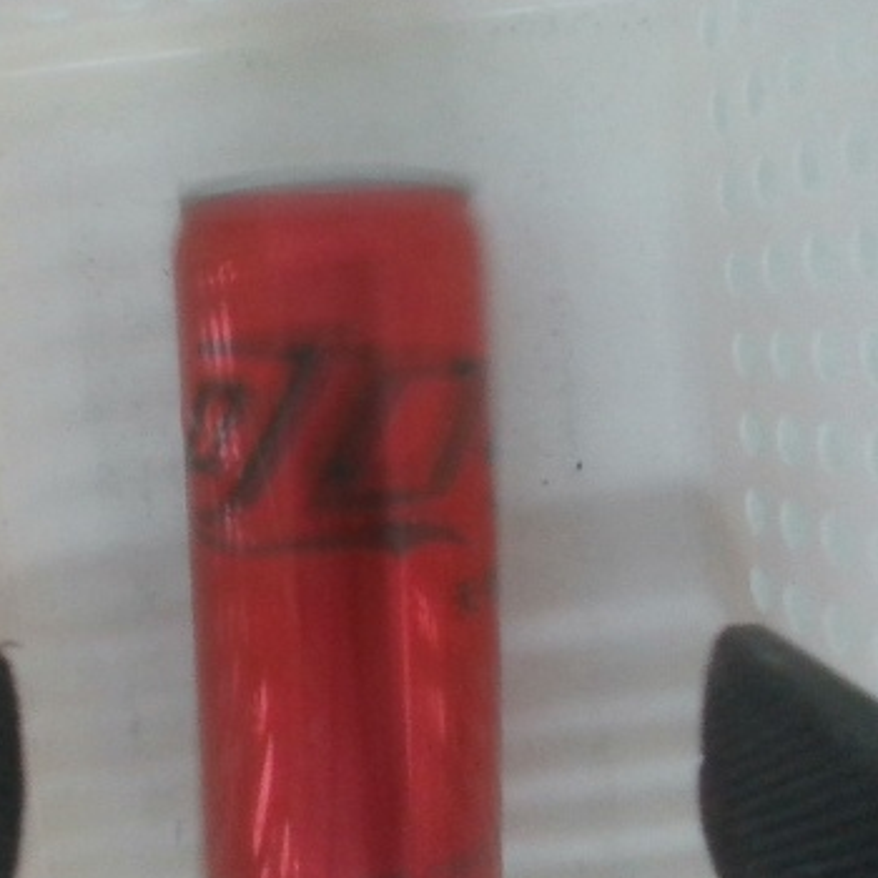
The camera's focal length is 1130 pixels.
Along the gripper's pointing direction, how far is the fingertip plane from the slim red can?
[A] 29.1 centimetres
[B] 13.7 centimetres
[C] 6.5 centimetres

C

Relative to the gripper, how far over to the left or right is the slim red can?

0.2 centimetres left

